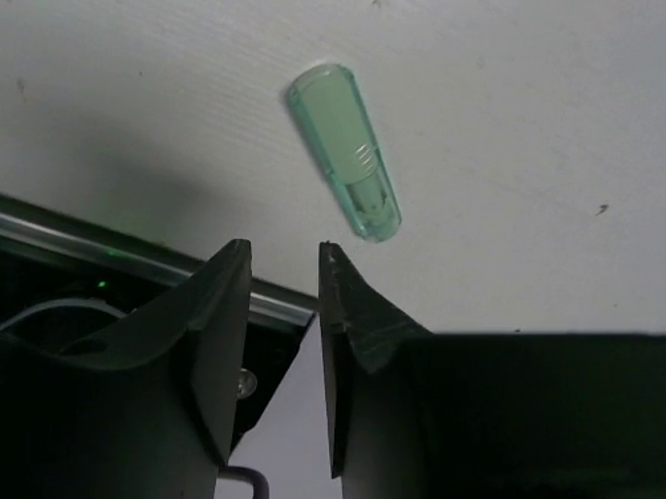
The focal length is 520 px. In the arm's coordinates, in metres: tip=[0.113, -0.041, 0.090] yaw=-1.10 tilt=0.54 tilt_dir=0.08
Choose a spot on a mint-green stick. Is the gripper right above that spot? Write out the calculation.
Mint-green stick: at (345, 151)
Spot straight below the gripper: (248, 160)
Offset right in the picture ≈ 0.039 m
Offset up in the picture ≈ 0.005 m
Picture right, in the arm's axes = (cos(yaw), sin(yaw)) = (cos(-1.10), sin(-1.10)) = (0.454, -0.891)
Picture up, in the arm's axes = (-sin(yaw), cos(yaw)) = (0.891, 0.454)
Move = offset right × picture right + offset up × picture up = 0.039 × (0.454, -0.891) + 0.005 × (0.891, 0.454) = (0.022, -0.032) m
New position = tip + move = (0.113, -0.041) + (0.022, -0.032) = (0.135, -0.073) m
Distance to move = √(0.022² + (-0.032)²) = 0.039 m
Lined up (within 0.02 m)? 0.039 ≥ 0.02, so no
